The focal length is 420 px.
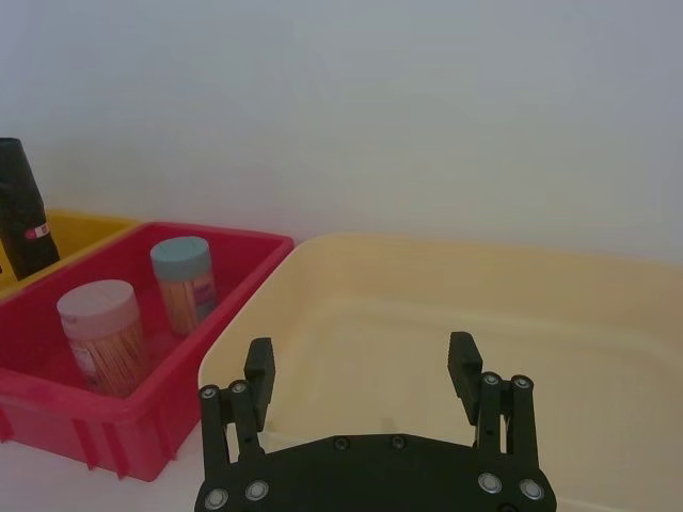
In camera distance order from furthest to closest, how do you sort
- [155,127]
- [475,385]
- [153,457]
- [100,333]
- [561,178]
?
[155,127], [561,178], [100,333], [153,457], [475,385]

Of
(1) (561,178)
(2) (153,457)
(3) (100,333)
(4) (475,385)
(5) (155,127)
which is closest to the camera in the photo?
(4) (475,385)

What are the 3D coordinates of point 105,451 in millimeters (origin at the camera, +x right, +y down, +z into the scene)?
(-137, 115, 245)

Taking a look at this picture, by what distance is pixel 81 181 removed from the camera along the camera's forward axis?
1.576 feet

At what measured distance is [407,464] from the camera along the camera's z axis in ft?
0.350

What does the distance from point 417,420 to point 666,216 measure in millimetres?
267

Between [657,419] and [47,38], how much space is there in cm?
60.6

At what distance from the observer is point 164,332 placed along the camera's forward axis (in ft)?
1.276

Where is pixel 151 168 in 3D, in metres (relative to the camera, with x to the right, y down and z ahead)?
(-0.200, -0.095, 0.447)

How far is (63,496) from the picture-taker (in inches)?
9.91

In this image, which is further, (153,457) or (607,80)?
(607,80)

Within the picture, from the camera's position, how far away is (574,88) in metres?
0.328

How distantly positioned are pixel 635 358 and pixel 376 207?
0.787 feet

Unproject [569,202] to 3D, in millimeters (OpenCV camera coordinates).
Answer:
(197, -46, 356)

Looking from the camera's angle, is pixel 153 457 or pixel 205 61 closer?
pixel 153 457

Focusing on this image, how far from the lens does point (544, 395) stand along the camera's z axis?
292mm

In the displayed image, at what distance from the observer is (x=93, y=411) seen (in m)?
0.216

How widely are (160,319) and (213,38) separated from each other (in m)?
0.263

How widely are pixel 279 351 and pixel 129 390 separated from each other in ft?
0.380

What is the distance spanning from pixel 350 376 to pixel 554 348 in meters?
0.163

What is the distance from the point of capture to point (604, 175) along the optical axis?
34.1 cm

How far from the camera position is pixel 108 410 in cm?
21.6

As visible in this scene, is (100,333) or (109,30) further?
(109,30)
